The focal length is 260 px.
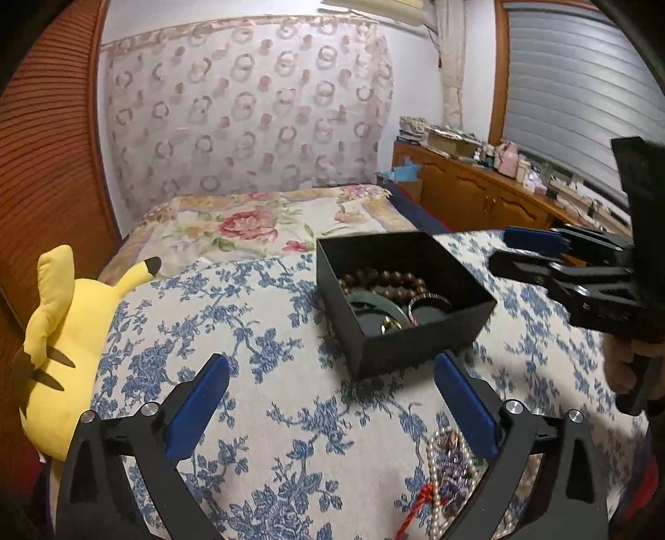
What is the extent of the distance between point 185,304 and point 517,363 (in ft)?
1.15

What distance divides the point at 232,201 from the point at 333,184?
111.2cm

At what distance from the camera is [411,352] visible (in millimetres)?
183

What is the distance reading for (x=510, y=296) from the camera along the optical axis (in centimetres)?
28.0

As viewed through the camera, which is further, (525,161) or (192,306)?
(525,161)

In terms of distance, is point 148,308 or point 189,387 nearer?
point 189,387

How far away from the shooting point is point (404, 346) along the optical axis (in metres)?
0.17

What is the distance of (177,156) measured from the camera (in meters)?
1.49

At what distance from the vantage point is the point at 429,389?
0.603 ft

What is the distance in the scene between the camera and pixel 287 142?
1.75 metres

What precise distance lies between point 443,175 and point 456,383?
1.86 metres

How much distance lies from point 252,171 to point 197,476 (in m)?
2.03

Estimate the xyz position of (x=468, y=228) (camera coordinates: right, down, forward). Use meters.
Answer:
(0.898, -0.360, 1.488)

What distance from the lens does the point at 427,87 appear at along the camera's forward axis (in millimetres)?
1719

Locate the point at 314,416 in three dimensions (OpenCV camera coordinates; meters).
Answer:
(-0.013, 0.095, 0.165)

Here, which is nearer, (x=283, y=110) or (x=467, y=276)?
(x=467, y=276)

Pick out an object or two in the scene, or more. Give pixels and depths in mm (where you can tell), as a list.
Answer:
- cloth (265, 374): 191 mm
- black box (405, 299): 254 mm
- brown bead bracelet (384, 282)
- dark ring-shaped band (429, 305)

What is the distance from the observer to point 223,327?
0.23 m
